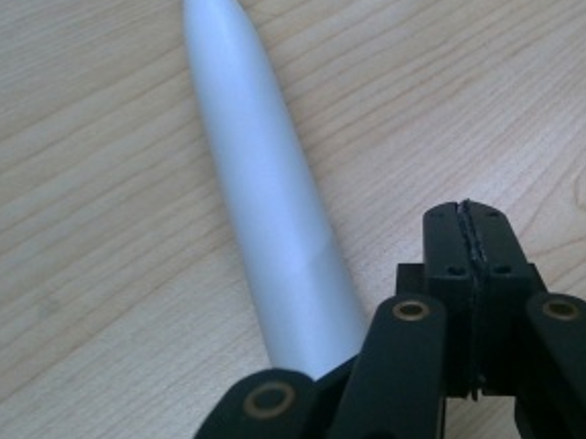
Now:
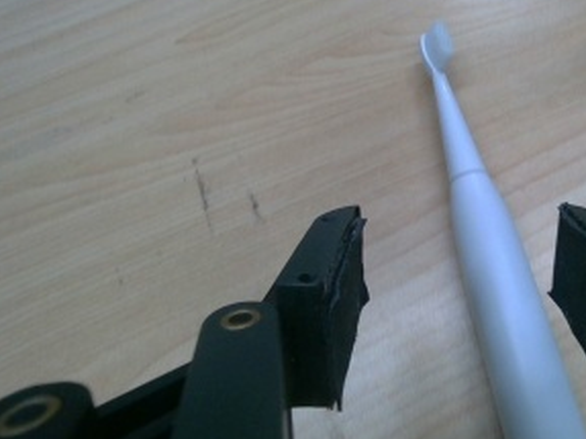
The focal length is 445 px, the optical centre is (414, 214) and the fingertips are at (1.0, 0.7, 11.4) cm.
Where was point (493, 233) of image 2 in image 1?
[225, 44]
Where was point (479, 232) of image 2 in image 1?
[210, 46]
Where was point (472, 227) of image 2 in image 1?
[203, 42]
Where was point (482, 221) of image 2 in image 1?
[214, 33]
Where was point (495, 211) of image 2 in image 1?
[234, 27]
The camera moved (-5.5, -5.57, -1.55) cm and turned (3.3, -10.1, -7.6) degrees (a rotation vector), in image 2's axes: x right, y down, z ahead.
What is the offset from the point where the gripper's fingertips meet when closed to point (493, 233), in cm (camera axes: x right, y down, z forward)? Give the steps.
In image 1: (225, 44)
Lens distortion: small
With the camera's turn undone = (225, 44) rotated by (-3.3, 10.1, 7.6) degrees = (335, 64)
Disparity in y = 64 − 233 = -169 px
Pixels from centre = 64 − 214 = -150 px
Depth = (focal length × move down − pixels from centre × move ahead) ÷ disparity = (445 × (-5.57) − (-150) × (-1.55)) ÷ (-169) = (-2478.65 − 232.5) ÷ (-169) = -2711.15 ÷ (-169) = 16.0 cm
Right of the camera = (x − centre x) × depth ÷ focal length = (493 − 414) × 16.0 ÷ 445 = 2.8 cm
Down from the camera = (y − centre y) × depth ÷ focal length = (233 − 214) × 16.0 ÷ 445 = 0.7 cm
Offset = (right, down, depth) − fingertips = (2.8, 0.7, 16.0) − (1.0, 0.7, 11.4) = (1.8, 0.0, 4.6) cm
Is that point where the fingertips would close? no
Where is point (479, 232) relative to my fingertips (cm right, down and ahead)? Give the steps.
In image 1: (210, 46)
Lens distortion: small
With the camera's turn undone = (210, 46) rotated by (-3.3, 10.1, 7.6) degrees = (322, 65)
Disparity in y = 65 − 232 = -167 px
Pixels from centre = 65 − 214 = -149 px
Depth = (focal length × move down − pixels from centre × move ahead) ÷ disparity = (445 × (-5.57) − (-149) × (-1.55)) ÷ (-167) = (-2478.65 − 230.95) ÷ (-167) = -2709.6 ÷ (-167) = 16.2 cm
Right of the camera = (x − centre x) × depth ÷ focal length = (479 − 414) × 16.2 ÷ 445 = 2.4 cm
Down from the camera = (y − centre y) × depth ÷ focal length = (232 − 214) × 16.2 ÷ 445 = 0.7 cm
Offset = (right, down, depth) − fingertips = (2.4, 0.7, 16.2) − (1.0, 0.7, 11.4) = (1.4, 0.0, 4.8) cm
Is that point where the fingertips would close? no
